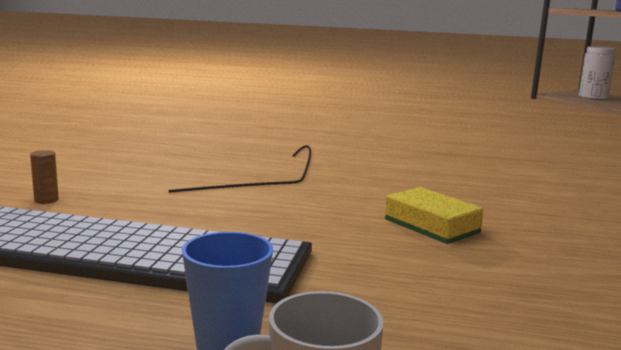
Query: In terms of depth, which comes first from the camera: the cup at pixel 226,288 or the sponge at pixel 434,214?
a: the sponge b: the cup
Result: b
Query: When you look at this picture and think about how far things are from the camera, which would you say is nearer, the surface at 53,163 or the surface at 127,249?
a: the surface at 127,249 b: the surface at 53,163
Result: a
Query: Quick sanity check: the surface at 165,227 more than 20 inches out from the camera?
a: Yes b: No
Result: a
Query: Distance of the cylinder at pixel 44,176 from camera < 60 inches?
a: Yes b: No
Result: a
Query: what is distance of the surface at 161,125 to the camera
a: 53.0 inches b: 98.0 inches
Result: a
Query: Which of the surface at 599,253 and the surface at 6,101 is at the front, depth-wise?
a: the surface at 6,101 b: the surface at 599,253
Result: b
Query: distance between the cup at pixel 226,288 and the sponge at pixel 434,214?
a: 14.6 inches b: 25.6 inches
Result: a
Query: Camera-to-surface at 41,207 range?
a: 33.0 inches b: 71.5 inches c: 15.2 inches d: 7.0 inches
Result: a
